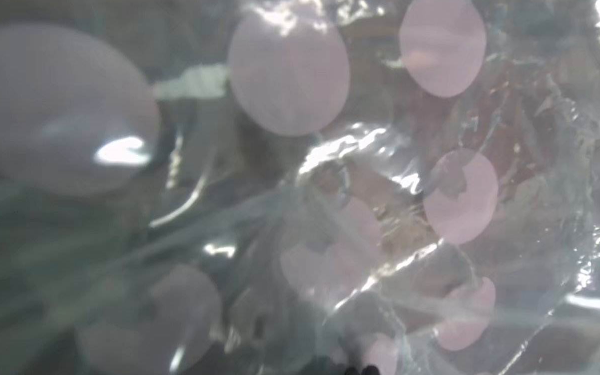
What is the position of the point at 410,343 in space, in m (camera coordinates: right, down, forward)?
(0.034, 0.045, 0.098)

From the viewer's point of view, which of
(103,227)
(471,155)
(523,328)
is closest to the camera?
(103,227)

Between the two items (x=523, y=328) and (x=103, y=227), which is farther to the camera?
(x=523, y=328)

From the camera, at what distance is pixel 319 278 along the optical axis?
0.279 ft

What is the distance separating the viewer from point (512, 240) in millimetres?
102

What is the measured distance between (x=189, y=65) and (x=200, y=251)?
35 mm

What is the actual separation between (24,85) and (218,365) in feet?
0.204

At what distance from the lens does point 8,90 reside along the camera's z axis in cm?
6.3

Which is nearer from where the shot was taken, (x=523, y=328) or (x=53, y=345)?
(x=53, y=345)

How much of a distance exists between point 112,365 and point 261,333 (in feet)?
0.095

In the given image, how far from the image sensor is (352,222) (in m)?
0.085

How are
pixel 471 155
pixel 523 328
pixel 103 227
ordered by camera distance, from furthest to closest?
pixel 523 328
pixel 471 155
pixel 103 227

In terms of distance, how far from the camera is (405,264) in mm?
92

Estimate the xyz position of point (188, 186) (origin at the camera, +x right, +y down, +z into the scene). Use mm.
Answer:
(-21, 0, 73)

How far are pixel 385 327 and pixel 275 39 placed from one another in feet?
0.251

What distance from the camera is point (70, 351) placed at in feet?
0.238

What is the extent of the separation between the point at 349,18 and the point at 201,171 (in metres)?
0.045

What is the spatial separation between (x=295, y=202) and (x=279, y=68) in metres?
0.028

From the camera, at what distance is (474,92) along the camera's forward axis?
0.286ft

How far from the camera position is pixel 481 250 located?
0.326ft

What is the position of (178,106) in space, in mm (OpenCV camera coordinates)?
(-22, -14, 70)

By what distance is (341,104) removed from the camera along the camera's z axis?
0.079 metres
